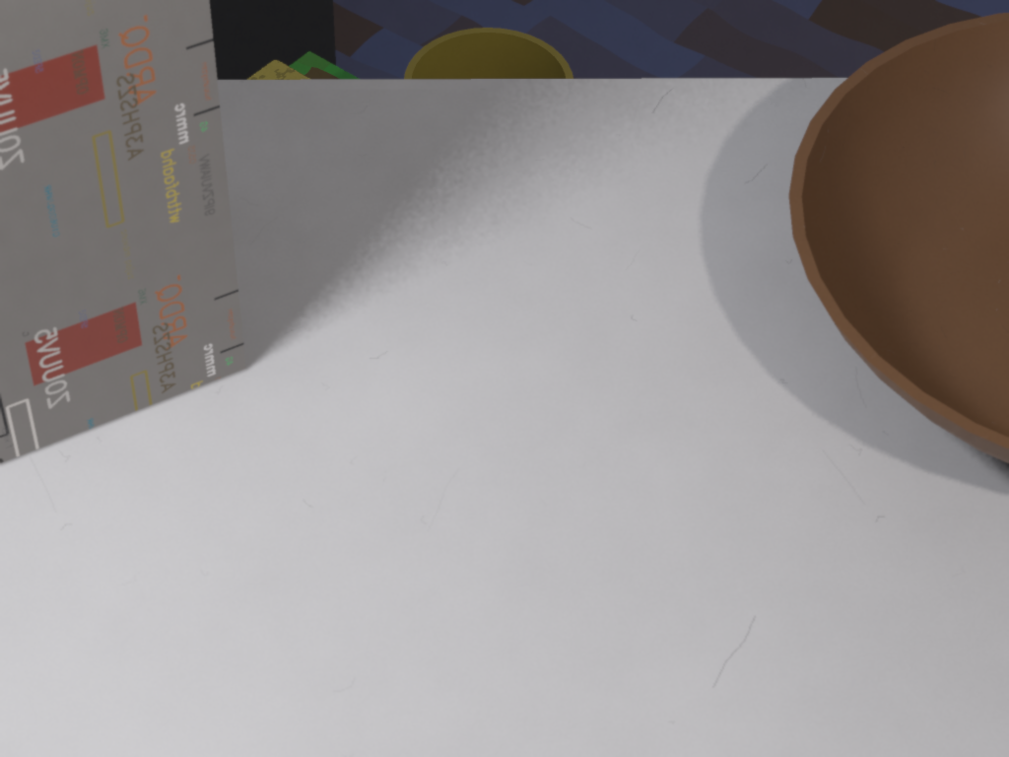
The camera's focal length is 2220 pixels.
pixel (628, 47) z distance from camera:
2273 mm
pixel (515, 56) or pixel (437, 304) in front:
pixel (437, 304)
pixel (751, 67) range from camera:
2256 mm
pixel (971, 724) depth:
460 mm
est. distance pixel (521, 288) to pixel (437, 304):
21 mm
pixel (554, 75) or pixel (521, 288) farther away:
pixel (554, 75)
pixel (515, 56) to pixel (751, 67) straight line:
1388 mm
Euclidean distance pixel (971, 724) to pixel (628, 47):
1859 mm
